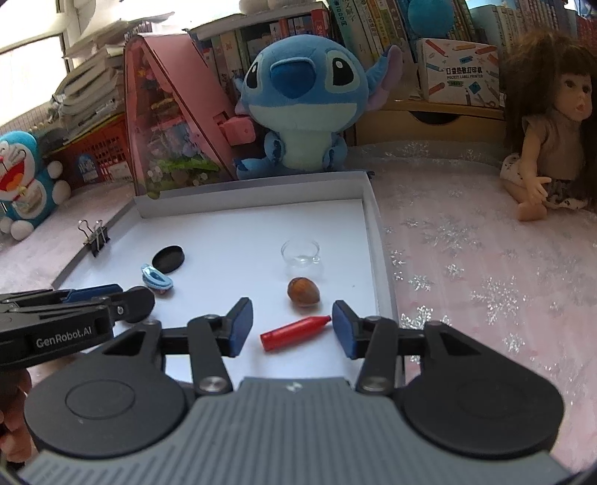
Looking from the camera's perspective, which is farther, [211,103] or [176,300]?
[211,103]

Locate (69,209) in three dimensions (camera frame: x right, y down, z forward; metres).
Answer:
(-0.481, -0.060, 0.445)

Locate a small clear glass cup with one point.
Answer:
(300, 253)

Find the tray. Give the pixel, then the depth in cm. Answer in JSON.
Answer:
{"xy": [254, 194], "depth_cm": 30.6}

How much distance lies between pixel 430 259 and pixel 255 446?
20.8 centimetres

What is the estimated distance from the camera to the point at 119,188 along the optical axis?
0.461 meters

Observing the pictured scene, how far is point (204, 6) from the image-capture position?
1.463 feet

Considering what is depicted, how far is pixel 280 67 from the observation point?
0.244 meters

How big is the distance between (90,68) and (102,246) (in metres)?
0.362

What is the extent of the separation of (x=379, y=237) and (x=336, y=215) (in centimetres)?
8.5

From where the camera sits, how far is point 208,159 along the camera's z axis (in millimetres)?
338

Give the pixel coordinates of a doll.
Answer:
[549, 149]

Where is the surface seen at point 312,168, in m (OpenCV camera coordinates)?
(0.018, -0.077, 0.304)

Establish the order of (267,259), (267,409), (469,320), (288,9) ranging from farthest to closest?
(288,9), (267,259), (469,320), (267,409)

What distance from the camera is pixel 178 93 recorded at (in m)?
0.279

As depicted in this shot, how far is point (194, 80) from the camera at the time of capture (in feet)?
1.016

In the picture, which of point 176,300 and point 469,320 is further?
point 176,300

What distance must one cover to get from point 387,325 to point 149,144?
1.279ft

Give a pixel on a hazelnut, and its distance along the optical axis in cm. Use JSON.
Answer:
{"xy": [303, 292], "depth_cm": 18.5}

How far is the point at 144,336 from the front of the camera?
76 millimetres

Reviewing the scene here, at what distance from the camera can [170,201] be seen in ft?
1.069

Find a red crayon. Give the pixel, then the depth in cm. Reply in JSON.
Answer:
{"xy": [295, 333], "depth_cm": 16.4}

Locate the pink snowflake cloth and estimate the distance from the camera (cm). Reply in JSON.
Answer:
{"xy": [485, 284], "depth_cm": 17.7}
